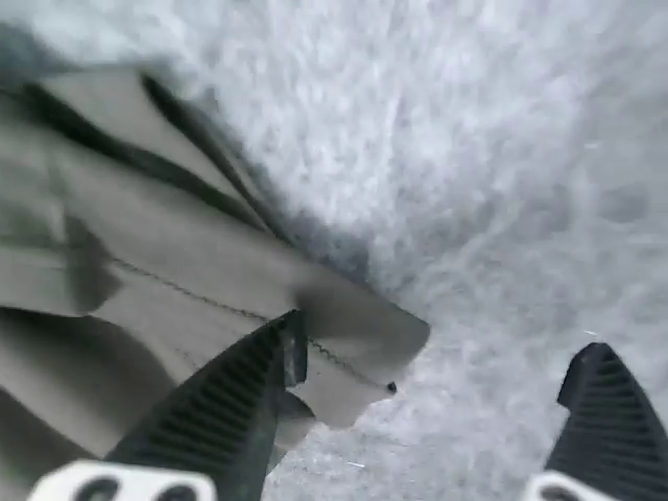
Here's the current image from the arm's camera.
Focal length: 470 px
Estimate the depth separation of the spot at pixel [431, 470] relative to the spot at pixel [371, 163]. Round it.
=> 6 cm
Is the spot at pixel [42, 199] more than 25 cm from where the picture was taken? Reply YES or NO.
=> NO
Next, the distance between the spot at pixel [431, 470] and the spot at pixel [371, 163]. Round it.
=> 12 cm
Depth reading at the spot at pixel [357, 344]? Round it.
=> 14 cm
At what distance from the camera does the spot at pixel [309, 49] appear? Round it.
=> 10 cm
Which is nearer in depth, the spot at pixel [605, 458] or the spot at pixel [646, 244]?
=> the spot at pixel [605, 458]
